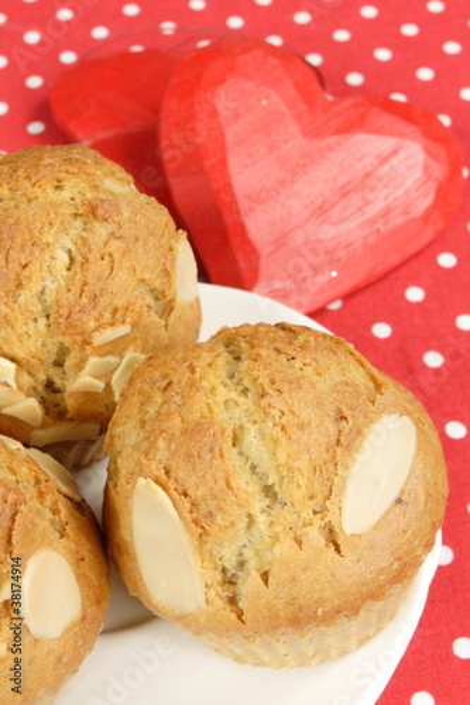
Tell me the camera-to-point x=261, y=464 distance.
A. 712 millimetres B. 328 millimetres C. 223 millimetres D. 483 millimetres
C.
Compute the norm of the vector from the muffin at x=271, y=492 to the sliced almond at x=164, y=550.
21 millimetres
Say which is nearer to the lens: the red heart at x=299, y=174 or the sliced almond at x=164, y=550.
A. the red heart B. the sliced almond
B.
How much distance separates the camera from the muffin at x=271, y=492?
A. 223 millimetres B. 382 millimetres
A.
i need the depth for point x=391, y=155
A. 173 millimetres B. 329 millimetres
B.
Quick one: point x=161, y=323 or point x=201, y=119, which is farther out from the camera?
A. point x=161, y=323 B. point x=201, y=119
B.
